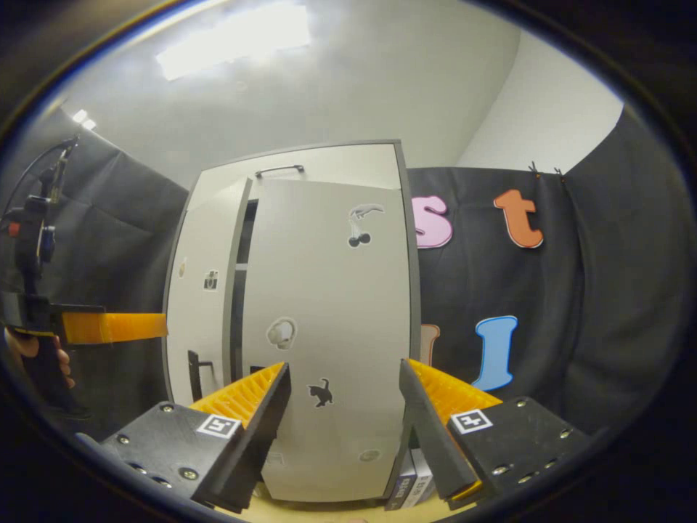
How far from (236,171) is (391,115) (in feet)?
5.15

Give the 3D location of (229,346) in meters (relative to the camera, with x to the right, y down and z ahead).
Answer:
(-0.160, 0.130, 0.265)

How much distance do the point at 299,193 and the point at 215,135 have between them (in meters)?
1.76

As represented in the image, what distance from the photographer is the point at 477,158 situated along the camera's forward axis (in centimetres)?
152.4

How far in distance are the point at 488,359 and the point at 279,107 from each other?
6.513 ft

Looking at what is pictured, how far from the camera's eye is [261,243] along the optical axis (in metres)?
0.37

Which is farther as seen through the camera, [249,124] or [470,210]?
[249,124]

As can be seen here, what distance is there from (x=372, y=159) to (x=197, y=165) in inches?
81.18

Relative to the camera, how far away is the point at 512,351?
1.662ft

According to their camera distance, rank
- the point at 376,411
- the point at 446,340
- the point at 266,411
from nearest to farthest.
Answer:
the point at 266,411 < the point at 376,411 < the point at 446,340

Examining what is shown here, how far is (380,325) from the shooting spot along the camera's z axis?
0.30 meters

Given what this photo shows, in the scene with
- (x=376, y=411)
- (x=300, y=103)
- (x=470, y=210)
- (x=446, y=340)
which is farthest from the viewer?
(x=300, y=103)

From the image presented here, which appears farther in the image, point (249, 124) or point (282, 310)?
point (249, 124)

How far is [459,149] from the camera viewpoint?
1.80 meters

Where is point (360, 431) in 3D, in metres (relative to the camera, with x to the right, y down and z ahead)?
(0.019, 0.272, 0.247)

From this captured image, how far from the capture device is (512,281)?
1.877 ft

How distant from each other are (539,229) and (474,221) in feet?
0.82

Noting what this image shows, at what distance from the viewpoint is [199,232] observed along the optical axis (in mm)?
354

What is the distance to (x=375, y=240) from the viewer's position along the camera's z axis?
1.107 feet

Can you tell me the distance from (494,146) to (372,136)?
99.5 cm

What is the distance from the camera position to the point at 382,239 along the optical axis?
336 mm

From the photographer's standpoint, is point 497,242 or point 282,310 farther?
point 497,242

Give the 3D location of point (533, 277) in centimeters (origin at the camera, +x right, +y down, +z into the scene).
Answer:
(57.0, 5.2, 55.3)
